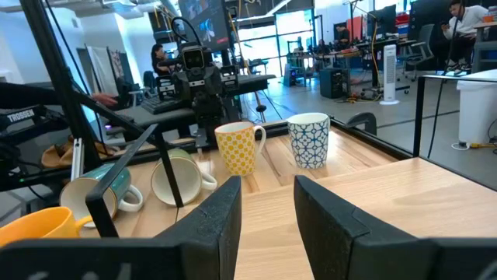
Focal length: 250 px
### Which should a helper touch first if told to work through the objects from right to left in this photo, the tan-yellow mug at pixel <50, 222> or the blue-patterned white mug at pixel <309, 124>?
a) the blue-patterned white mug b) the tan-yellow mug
a)

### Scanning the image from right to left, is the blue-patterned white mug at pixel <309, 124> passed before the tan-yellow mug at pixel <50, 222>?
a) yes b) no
a)

